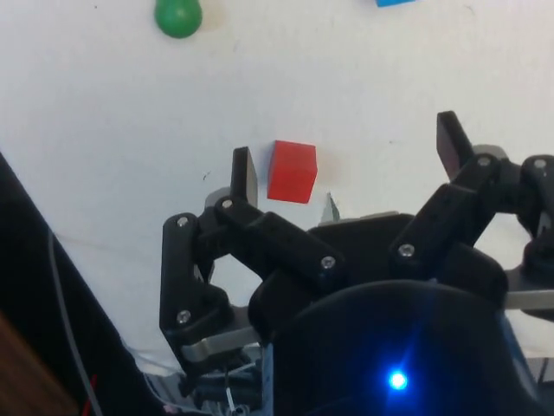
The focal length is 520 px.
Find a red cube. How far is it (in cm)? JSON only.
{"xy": [292, 172], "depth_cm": 57.6}
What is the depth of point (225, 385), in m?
0.905
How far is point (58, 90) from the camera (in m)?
0.572
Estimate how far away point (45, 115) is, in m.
0.593
